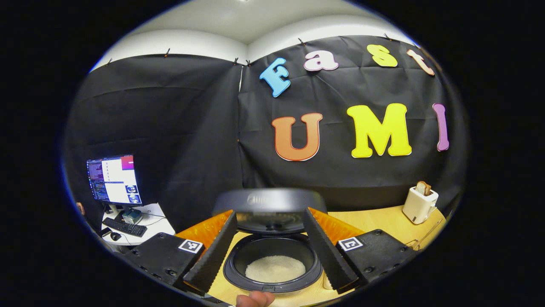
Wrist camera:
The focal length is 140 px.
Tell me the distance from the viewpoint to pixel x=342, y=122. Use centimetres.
58.9 centimetres
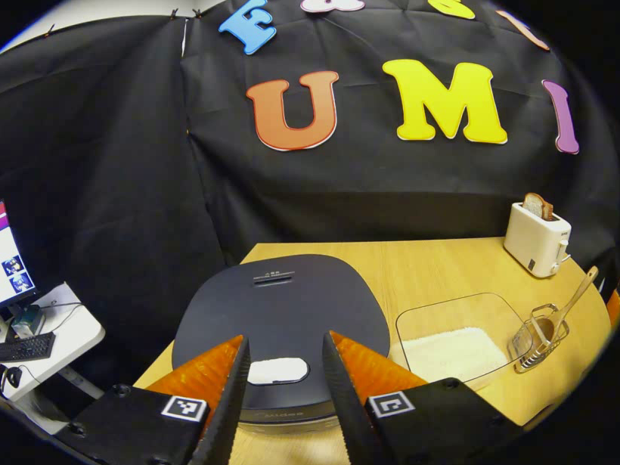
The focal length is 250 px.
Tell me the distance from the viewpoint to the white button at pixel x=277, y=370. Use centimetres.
14.6 centimetres
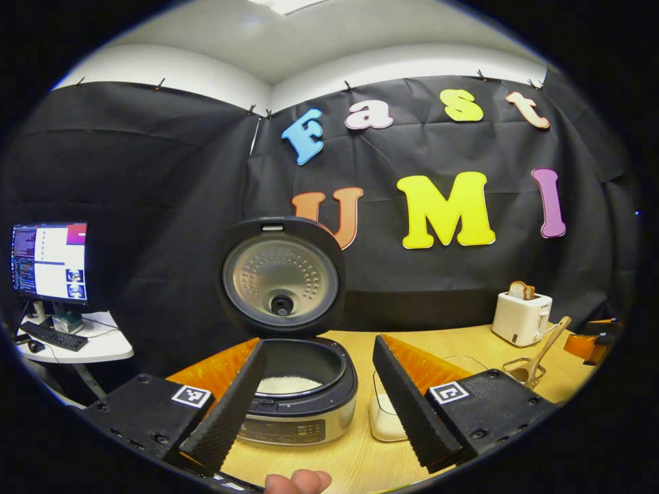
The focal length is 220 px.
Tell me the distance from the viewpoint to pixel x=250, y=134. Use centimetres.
101.5 centimetres
